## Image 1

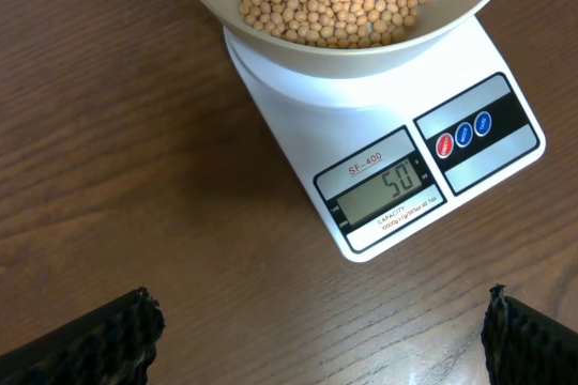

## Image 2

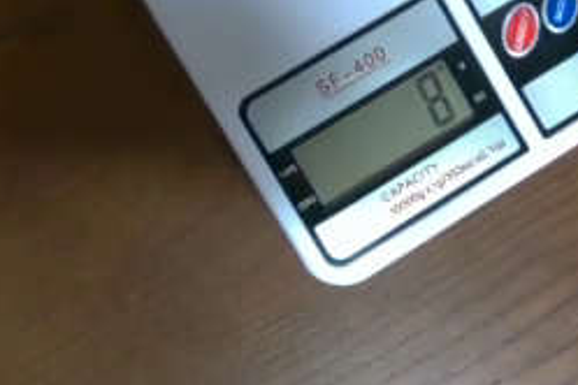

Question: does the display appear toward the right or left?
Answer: Right.

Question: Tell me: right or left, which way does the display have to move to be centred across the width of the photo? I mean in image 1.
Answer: Left.

